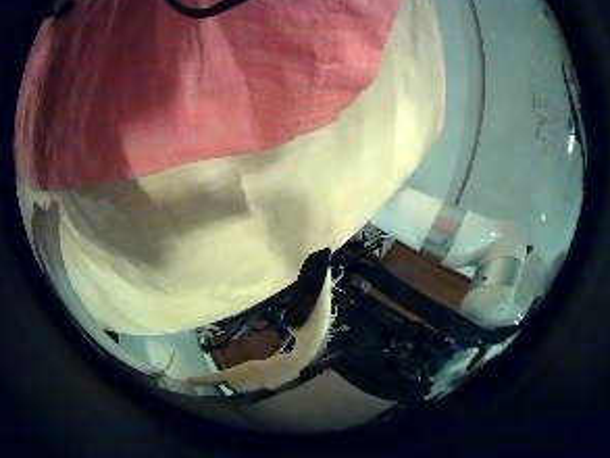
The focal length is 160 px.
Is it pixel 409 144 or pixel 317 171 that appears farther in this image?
pixel 409 144

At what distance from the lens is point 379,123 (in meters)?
0.12

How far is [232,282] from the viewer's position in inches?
5.31

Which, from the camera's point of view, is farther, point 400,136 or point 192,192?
point 400,136

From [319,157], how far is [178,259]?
0.12 metres

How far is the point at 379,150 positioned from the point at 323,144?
0.09 m

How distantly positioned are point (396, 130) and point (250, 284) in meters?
0.23

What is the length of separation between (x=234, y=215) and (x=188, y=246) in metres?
0.04

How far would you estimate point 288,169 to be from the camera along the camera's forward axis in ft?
0.31

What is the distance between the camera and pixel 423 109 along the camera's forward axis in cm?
17.0

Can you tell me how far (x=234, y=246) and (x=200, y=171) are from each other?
58mm

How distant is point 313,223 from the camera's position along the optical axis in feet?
0.47

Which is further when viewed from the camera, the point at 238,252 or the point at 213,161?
the point at 238,252

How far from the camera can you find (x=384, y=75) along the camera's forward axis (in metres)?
0.09

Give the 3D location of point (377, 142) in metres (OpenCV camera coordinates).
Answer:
(0.076, -0.079, 0.134)

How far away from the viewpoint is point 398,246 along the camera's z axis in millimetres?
1439

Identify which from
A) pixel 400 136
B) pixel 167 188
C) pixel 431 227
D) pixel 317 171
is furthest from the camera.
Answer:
pixel 431 227

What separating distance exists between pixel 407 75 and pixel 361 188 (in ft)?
0.50

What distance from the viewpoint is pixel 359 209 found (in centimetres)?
18.3

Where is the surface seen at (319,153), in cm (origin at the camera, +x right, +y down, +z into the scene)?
(1.0, -5.0, 9.9)

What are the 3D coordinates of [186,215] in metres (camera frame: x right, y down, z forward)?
(-0.064, -0.001, 0.077)

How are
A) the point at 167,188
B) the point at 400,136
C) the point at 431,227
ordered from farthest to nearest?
the point at 431,227
the point at 400,136
the point at 167,188

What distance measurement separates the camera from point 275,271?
15.9 cm
